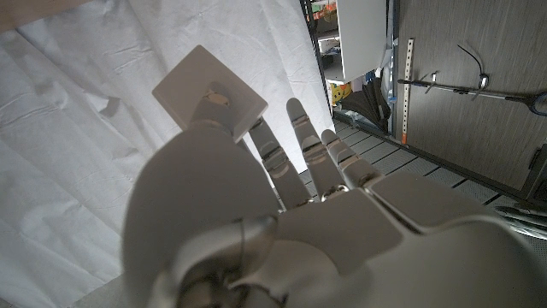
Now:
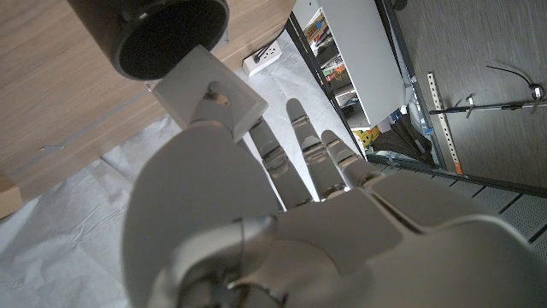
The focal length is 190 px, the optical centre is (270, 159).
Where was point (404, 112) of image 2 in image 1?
[378, 75]
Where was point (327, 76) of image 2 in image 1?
[315, 13]
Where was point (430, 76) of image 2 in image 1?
[410, 43]
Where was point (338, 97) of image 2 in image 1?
[321, 41]
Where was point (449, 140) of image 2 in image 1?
[405, 112]
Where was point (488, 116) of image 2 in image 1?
[441, 96]
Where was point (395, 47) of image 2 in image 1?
[389, 0]
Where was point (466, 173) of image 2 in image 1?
[408, 143]
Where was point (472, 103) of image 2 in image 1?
[434, 80]
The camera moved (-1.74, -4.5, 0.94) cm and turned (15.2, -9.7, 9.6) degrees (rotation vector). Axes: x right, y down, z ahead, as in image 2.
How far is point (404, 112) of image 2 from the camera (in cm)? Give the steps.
In image 1: (378, 75)
Lens distortion: small, but non-square pixels can throw off triangulation
Depth by eye ≈ 198.1 cm
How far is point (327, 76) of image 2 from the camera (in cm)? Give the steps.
In image 1: (315, 13)
Lens distortion: small, but non-square pixels can throw off triangulation
Depth by eye ≈ 182.5 cm
